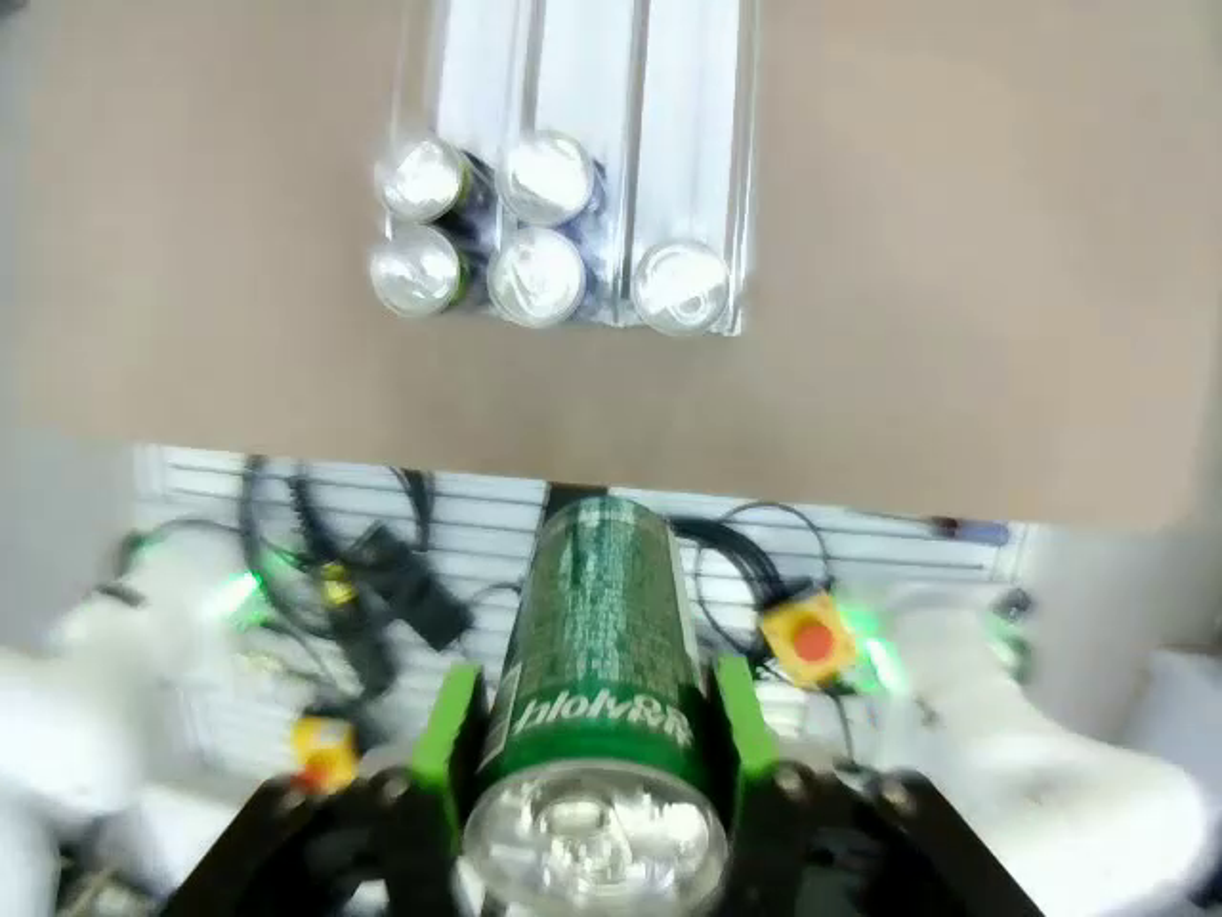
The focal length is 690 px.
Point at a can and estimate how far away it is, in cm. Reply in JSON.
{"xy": [592, 820], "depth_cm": 9.8}
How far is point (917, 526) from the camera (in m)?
0.671
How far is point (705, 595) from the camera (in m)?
0.708
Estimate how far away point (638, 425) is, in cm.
51.4
